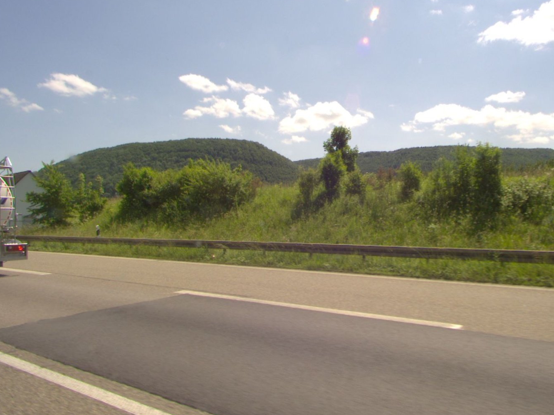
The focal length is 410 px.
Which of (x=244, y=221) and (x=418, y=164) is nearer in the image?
(x=418, y=164)

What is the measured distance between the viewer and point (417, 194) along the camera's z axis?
55.0 feet

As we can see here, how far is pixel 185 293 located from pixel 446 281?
21.0 feet

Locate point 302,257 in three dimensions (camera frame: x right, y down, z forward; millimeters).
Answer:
(882, 1629, 13673)

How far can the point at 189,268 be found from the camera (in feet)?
45.5

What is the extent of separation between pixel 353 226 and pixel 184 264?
6698 millimetres

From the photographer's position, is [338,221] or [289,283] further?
[338,221]

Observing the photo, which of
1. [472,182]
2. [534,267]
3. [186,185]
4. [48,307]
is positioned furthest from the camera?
[186,185]

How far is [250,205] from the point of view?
2242 cm

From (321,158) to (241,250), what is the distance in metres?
7.40

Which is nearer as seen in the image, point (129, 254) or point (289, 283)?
point (289, 283)

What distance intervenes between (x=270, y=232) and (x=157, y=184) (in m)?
11.4

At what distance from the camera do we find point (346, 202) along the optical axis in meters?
18.7

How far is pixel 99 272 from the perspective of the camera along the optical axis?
42.6 ft

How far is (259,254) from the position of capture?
14828mm

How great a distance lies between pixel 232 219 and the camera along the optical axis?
21598mm

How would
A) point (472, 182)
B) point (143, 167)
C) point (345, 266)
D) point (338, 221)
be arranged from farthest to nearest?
point (143, 167) → point (338, 221) → point (472, 182) → point (345, 266)

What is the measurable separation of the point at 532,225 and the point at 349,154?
1684cm

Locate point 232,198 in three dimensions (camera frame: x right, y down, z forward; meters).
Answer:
(-2.30, -0.44, 21.89)

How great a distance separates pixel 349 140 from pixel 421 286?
2152cm

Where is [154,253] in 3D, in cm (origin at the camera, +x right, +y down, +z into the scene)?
(-517, 188, 1805)

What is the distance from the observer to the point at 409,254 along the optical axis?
11365 mm

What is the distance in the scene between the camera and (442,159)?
54.4 ft
